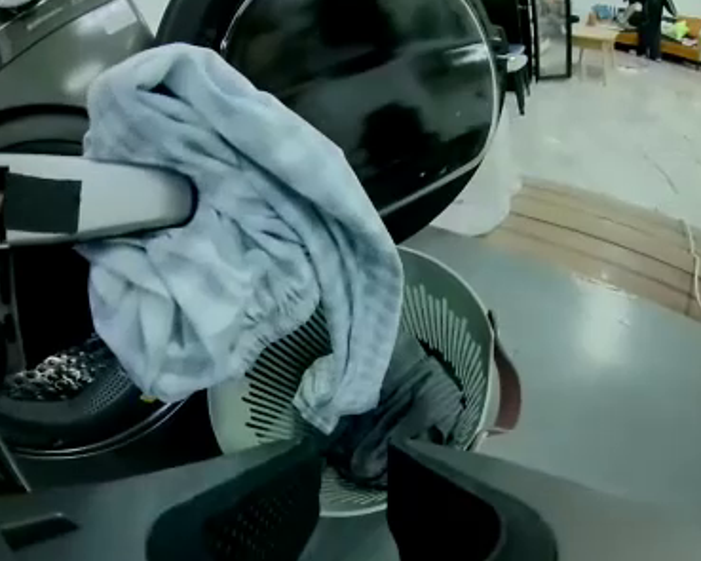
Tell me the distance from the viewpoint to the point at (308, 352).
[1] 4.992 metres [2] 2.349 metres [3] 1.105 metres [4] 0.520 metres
[4]
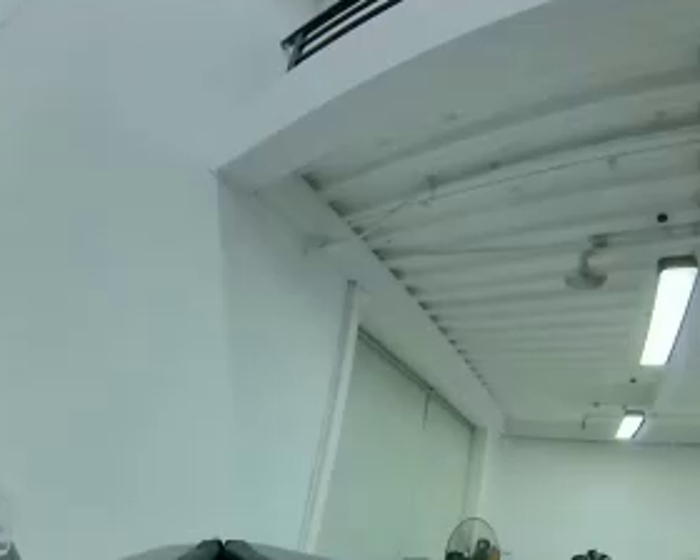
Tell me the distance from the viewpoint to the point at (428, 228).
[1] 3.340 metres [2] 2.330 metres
[2]
